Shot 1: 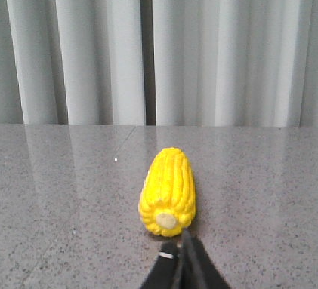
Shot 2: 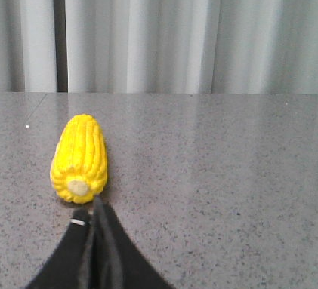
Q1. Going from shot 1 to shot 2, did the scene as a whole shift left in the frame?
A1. Yes.

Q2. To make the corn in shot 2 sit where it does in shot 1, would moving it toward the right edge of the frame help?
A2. Yes.

